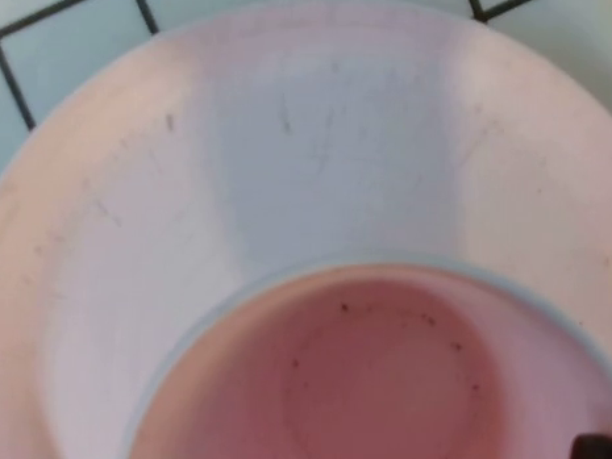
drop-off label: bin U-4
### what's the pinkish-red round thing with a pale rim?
it looks like a cup, seen from close up.

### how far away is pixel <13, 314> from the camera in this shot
about 249 mm

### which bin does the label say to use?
bin U-4

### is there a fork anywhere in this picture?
no, there's no fork in view.

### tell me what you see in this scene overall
it's a close view of a round, pale, shiny dish with a pinkish-red round thing like a cup in the middle. there are small dark marks on both, and a light surface with dark grid lines shows at the top corners. a bit of something black pokes in at the lower right.

